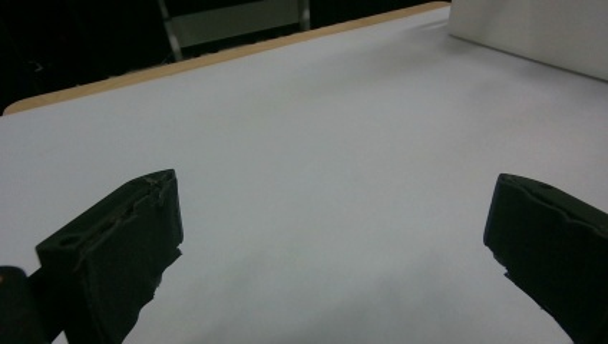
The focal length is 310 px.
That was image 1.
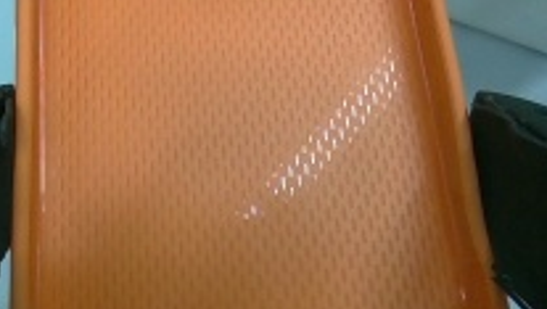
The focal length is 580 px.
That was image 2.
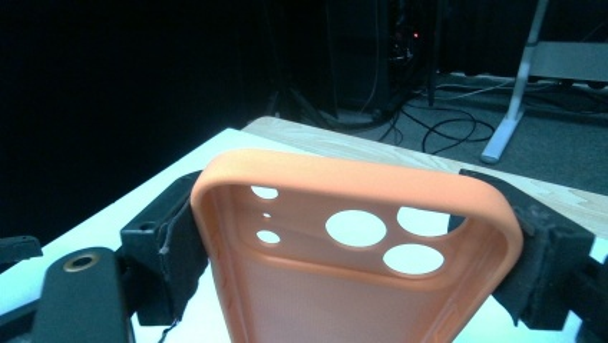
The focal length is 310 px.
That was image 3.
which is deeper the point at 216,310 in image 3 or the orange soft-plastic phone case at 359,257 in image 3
the point at 216,310 in image 3

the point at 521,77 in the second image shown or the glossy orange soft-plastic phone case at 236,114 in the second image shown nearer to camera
the glossy orange soft-plastic phone case at 236,114 in the second image shown

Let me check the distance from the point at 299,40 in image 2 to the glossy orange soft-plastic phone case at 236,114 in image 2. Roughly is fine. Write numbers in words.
seventeen millimetres

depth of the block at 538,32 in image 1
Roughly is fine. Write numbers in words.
three hundred fifty millimetres

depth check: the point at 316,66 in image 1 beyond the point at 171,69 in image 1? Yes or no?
no

